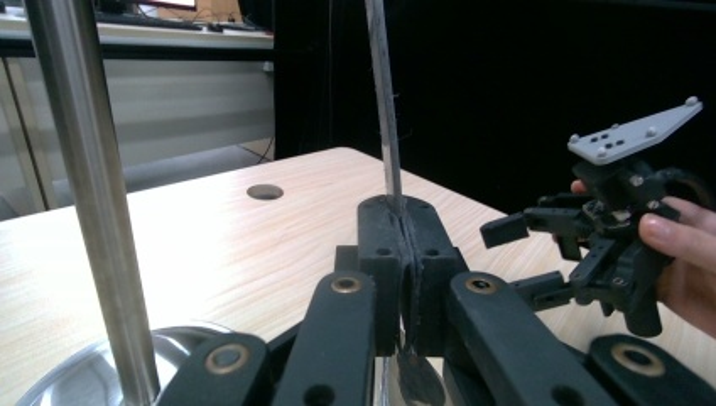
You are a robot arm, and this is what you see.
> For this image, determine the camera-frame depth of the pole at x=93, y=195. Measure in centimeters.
14.7 cm
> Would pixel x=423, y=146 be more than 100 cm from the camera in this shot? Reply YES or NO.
YES
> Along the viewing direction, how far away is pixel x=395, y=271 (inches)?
3.1 in
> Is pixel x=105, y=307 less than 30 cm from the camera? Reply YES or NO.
YES
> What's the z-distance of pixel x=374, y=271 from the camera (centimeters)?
7.8 cm
